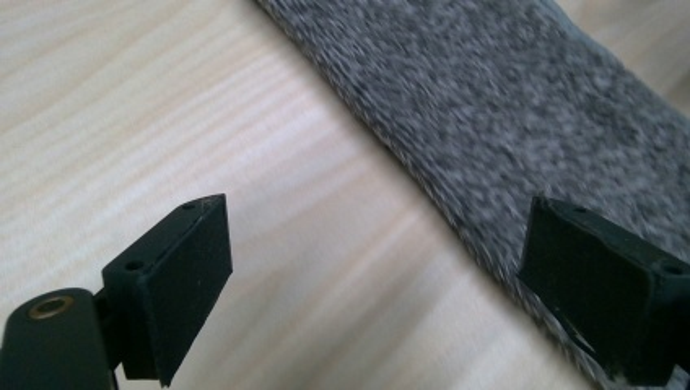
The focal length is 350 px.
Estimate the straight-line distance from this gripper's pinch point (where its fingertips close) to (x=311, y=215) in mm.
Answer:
31

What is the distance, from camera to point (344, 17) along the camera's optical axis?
168 millimetres

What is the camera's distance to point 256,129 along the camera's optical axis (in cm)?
14.6

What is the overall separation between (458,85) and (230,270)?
0.127m

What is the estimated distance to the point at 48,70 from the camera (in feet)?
0.474

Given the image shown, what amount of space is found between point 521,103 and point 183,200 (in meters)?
0.150

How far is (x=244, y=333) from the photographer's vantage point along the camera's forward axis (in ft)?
0.384

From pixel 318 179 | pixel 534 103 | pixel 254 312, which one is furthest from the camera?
pixel 534 103

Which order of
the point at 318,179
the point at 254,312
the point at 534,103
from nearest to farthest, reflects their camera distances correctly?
the point at 254,312 < the point at 318,179 < the point at 534,103

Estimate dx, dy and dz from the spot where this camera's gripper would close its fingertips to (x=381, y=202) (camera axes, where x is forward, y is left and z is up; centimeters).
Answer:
(2.7, -0.5, 0.5)

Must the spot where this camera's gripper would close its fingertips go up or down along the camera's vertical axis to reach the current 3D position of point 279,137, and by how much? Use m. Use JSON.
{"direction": "up", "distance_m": 0.031}

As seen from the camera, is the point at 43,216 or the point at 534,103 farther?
the point at 534,103

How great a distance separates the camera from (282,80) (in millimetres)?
157

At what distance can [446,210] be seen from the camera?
0.458 ft

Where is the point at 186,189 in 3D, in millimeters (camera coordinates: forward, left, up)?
(133, 60, 2)

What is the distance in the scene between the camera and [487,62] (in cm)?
16.7

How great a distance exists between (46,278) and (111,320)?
0.266 ft

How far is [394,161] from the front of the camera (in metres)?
0.148

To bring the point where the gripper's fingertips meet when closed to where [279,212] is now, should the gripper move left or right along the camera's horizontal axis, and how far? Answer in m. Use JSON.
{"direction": "left", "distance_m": 0.035}

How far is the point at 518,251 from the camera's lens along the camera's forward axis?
0.443 feet

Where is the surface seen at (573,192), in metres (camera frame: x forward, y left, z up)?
(0.146, -0.095, 0.001)

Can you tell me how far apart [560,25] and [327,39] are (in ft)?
0.397

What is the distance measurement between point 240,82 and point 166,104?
3.1 cm

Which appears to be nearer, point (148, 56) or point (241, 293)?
point (241, 293)

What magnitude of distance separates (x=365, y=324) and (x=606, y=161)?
12.7cm

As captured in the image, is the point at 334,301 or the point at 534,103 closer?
the point at 334,301

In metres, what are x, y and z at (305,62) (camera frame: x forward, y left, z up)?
(0.162, 0.018, 0.061)
